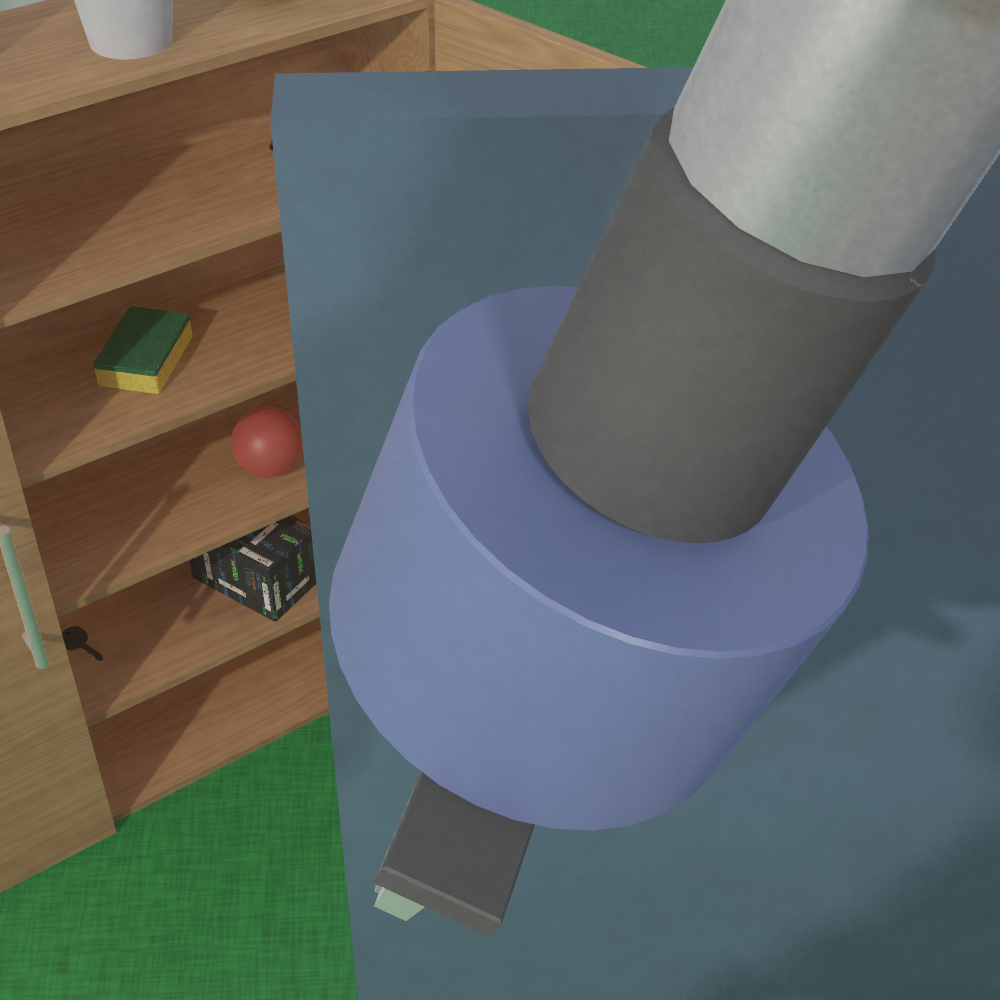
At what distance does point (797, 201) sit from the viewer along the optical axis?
18.9 cm

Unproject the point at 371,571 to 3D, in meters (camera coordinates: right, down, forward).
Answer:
(-0.021, 0.012, 0.250)

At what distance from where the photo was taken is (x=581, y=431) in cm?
22.5

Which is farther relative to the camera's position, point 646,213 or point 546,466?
point 546,466

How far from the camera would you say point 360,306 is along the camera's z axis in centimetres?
32.8

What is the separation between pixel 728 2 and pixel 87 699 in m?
1.341

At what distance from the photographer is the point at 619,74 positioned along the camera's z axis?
0.313 metres

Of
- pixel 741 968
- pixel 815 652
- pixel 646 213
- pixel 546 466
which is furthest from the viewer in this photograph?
pixel 741 968

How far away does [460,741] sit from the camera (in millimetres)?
246

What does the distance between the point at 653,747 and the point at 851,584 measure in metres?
0.041

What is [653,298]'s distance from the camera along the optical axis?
0.676 feet

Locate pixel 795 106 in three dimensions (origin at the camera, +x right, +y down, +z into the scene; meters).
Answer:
(0.036, -0.048, 0.182)

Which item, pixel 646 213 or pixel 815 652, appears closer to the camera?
pixel 646 213

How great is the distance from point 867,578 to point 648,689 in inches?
7.31

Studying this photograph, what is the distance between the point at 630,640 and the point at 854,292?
0.195ft

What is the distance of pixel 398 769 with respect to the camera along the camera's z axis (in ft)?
1.445

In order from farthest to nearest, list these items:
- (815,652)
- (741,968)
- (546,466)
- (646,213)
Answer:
(741,968)
(815,652)
(546,466)
(646,213)

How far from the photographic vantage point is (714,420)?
0.212 metres

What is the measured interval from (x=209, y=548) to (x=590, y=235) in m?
1.107

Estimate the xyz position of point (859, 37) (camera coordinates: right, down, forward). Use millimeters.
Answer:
(42, -53, 173)

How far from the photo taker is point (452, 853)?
0.248 meters

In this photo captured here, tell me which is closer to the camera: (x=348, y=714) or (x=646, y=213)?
(x=646, y=213)
